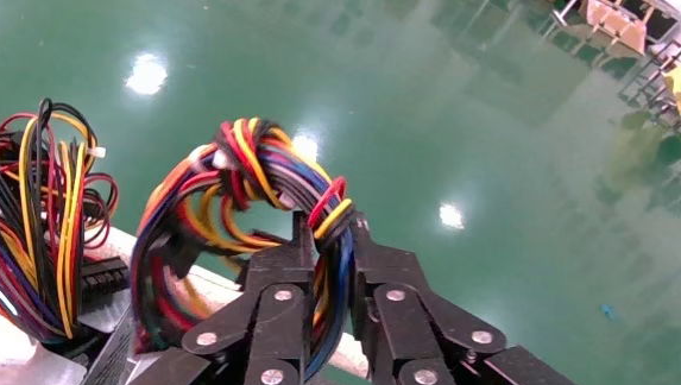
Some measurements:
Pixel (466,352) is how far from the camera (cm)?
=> Approx. 9.8 centimeters
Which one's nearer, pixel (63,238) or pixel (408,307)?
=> Pixel (408,307)
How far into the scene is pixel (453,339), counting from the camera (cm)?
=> Approx. 10.0 centimeters
